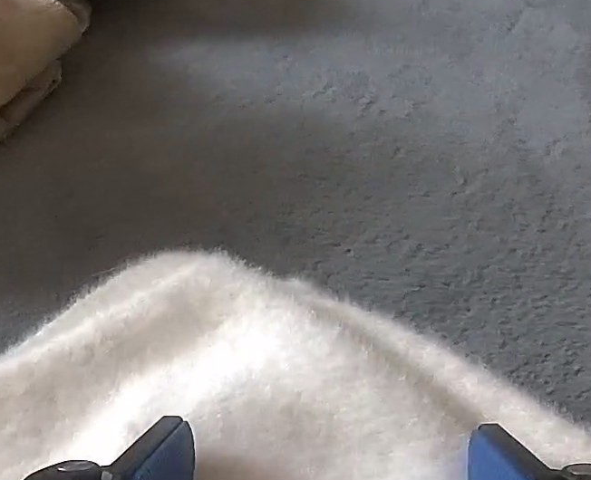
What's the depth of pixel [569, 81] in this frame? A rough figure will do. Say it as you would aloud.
Thirty-two centimetres

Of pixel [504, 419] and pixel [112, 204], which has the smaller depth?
Pixel [504, 419]

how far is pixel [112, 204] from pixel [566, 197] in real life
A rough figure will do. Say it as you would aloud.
Twenty centimetres

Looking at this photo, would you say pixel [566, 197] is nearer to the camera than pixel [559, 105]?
Yes

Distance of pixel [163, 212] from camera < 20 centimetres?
No

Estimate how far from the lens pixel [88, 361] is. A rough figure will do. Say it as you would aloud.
Nineteen centimetres

